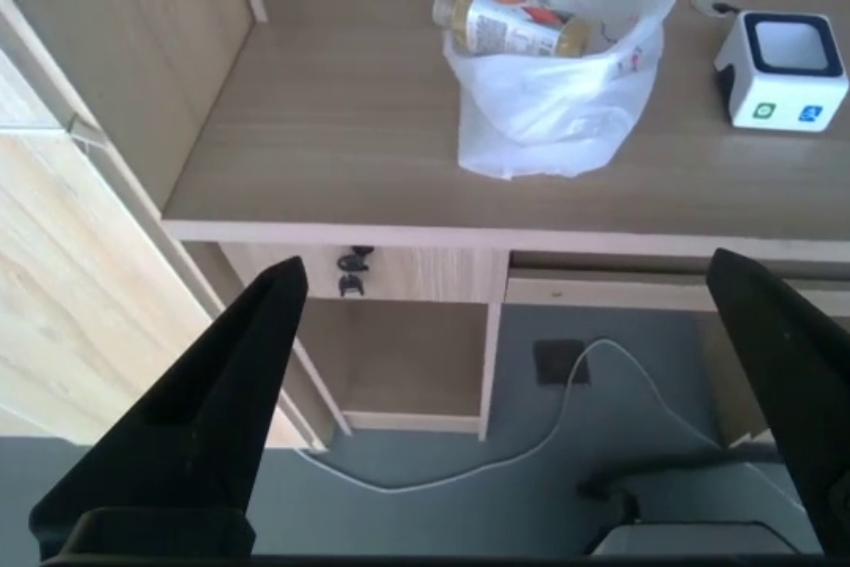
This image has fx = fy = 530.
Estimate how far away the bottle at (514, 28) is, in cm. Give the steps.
Real span ≈ 14.6 cm
Edge pixels: (450, 28), (591, 28)
Span in the image = 591 - 450 = 141 px
Depth = focal length * real span / span in the image = 530 * 14.6 / 141 = 54.9 cm
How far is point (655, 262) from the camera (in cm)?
53.6
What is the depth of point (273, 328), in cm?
11.0
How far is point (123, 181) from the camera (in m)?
0.423
